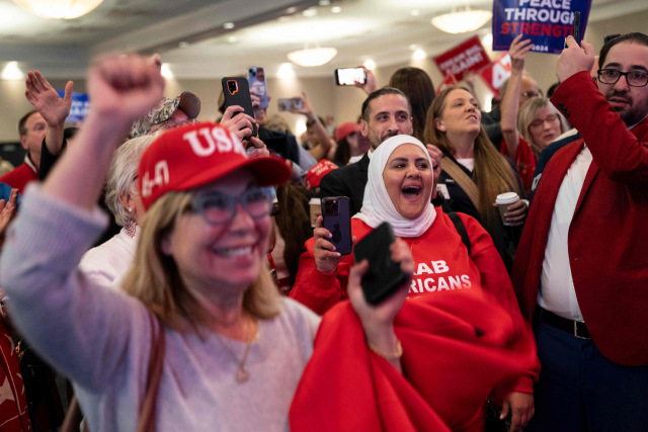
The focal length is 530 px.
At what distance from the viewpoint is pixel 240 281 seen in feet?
3.34

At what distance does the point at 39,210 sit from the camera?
784 millimetres

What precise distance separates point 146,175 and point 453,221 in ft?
4.81

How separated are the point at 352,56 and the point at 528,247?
12604mm

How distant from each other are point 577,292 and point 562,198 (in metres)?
0.41

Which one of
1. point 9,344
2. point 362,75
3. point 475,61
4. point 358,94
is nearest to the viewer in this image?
point 9,344

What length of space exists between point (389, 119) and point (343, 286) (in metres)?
1.21

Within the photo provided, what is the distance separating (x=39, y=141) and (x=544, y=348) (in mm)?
3768

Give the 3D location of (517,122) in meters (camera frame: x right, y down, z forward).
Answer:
(1.61, -0.77, 4.42)

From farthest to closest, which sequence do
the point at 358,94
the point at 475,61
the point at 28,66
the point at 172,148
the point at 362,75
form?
the point at 358,94 → the point at 28,66 → the point at 475,61 → the point at 362,75 → the point at 172,148

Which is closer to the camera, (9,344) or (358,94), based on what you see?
(9,344)

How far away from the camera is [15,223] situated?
0.80m

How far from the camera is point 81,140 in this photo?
0.81 meters

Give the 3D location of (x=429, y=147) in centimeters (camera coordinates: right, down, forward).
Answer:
(52, -34, 259)

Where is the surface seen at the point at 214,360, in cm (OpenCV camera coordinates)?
(-22, 29, 105)

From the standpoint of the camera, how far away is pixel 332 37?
11.8 metres

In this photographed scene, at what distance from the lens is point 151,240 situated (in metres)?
1.01

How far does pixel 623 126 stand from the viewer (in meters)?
1.91

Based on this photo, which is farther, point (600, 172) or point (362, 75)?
point (362, 75)

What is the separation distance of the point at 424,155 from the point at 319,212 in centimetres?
70

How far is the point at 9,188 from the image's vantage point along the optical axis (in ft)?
9.45

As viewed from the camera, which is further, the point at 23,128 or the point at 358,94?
the point at 358,94

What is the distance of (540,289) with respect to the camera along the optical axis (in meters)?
2.26
